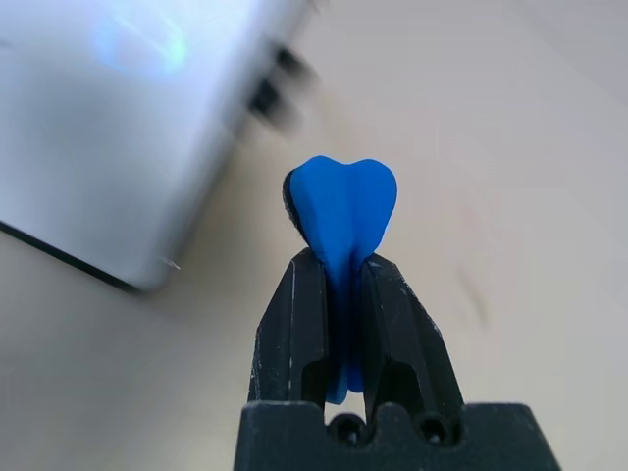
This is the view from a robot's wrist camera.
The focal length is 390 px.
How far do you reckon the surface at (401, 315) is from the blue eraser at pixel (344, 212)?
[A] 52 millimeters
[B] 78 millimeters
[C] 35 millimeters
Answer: [C]
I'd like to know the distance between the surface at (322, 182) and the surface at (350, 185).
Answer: 9 millimeters
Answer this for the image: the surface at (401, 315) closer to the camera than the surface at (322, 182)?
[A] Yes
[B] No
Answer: [A]
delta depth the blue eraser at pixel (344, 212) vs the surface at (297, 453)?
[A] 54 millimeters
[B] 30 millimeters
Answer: [A]
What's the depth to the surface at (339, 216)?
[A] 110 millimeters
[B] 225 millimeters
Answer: [A]
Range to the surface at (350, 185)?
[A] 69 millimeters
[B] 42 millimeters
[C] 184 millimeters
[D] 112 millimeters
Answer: [D]
